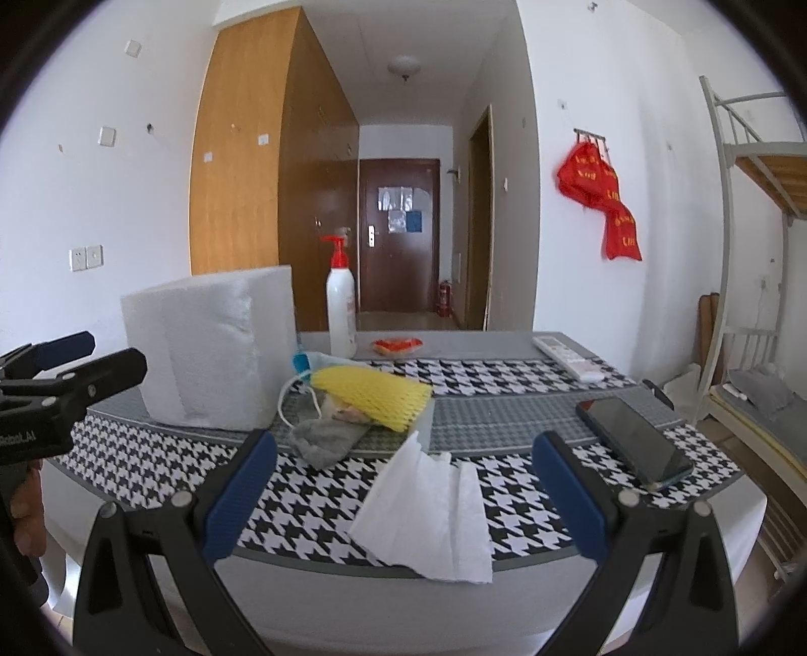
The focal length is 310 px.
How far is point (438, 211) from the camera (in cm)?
366.8
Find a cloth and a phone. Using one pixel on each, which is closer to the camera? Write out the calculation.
Cloth: at (321, 442), depth ≈ 26.6 cm
Phone: at (654, 458), depth ≈ 21.5 cm
Compare the depths: 21.5 < 26.6
Answer: phone
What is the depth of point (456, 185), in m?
3.298
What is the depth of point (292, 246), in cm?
160.3
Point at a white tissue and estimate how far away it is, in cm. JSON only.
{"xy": [421, 515], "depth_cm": 19.7}
